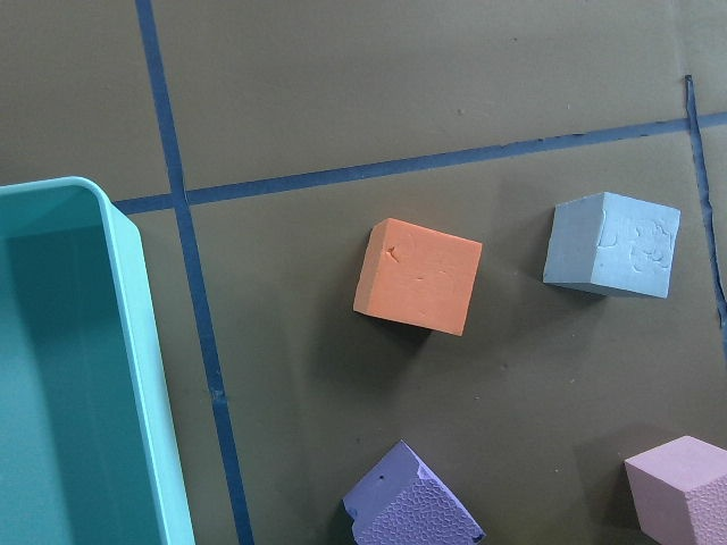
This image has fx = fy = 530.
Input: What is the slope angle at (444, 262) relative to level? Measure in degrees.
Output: approximately 1°
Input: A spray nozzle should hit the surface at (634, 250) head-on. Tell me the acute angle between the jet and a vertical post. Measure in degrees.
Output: approximately 1°
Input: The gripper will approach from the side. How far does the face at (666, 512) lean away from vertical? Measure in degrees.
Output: approximately 0°
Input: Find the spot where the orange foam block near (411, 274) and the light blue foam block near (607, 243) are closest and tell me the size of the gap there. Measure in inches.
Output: approximately 3 inches
